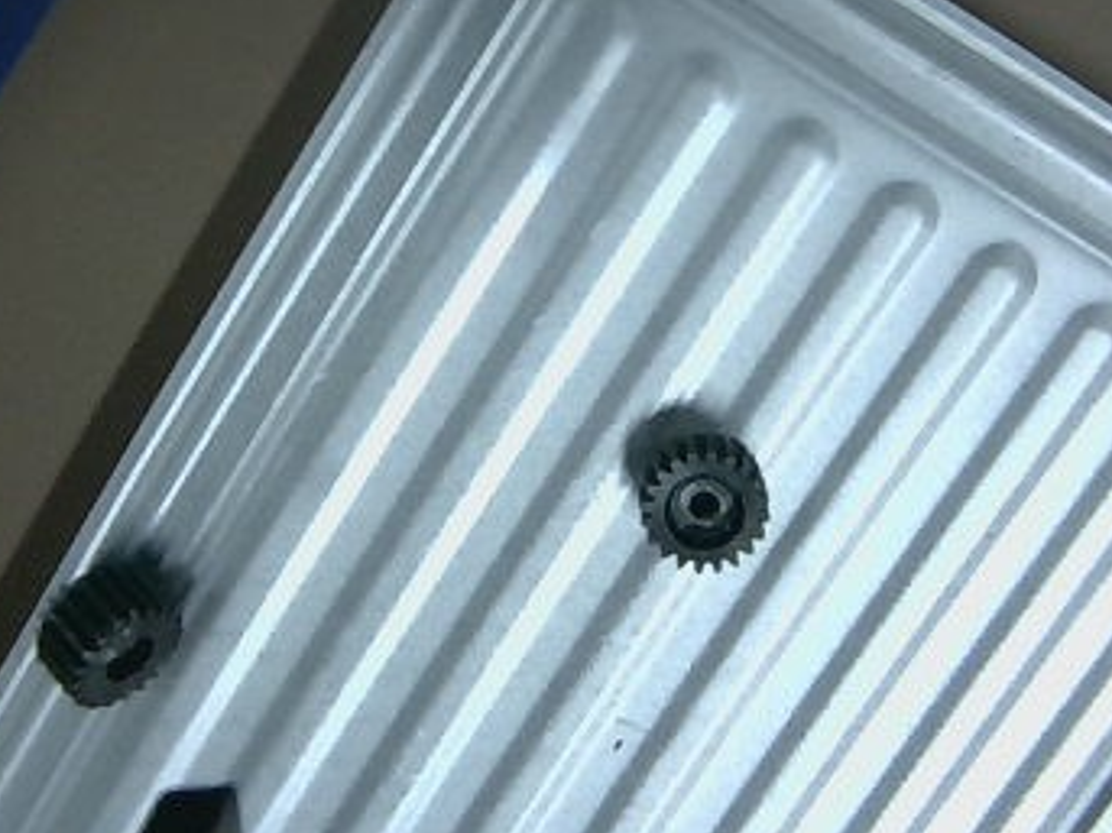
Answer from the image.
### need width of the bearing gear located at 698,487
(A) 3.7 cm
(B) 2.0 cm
B

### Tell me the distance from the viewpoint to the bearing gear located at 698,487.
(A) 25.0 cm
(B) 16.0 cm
A

